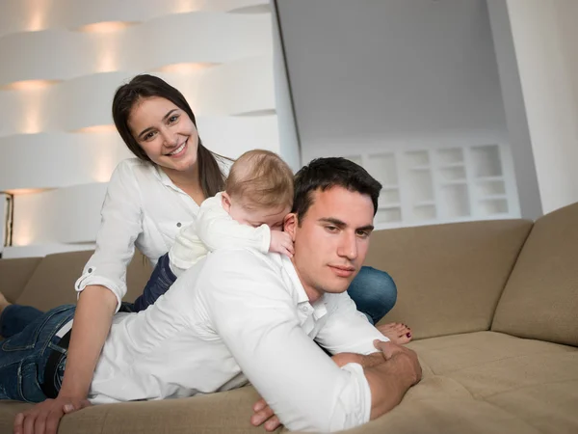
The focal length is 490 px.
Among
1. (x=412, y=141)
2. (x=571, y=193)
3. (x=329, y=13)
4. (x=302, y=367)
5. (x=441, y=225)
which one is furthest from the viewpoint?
(x=412, y=141)

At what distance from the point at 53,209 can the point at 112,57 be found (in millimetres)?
998

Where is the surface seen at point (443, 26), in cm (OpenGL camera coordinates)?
(130, 160, -409)

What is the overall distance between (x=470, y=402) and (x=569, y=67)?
2.52 m

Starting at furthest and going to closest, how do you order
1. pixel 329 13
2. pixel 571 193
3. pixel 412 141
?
pixel 412 141 → pixel 329 13 → pixel 571 193

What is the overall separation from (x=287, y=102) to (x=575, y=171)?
2.25m

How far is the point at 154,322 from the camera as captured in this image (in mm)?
955

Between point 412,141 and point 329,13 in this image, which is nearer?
point 329,13

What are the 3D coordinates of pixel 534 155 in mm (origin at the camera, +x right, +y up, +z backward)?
(1326, 331, -2629)

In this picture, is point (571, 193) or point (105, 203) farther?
point (571, 193)

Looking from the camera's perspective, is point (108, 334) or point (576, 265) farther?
point (576, 265)

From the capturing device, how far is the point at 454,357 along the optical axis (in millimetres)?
1206

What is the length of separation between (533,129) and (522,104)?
161mm

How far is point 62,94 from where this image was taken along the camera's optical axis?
118 inches

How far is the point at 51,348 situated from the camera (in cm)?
106

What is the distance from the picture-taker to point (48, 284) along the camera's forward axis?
1.95 meters

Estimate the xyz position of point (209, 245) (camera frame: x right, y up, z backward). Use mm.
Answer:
(-166, -59, -1015)

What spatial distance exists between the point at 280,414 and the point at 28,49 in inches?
123

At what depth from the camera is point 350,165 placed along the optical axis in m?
1.04

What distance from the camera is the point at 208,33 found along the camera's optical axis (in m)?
2.87

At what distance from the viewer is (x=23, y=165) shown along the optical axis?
9.50ft

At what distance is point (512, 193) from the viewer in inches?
226

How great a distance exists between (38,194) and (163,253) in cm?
191
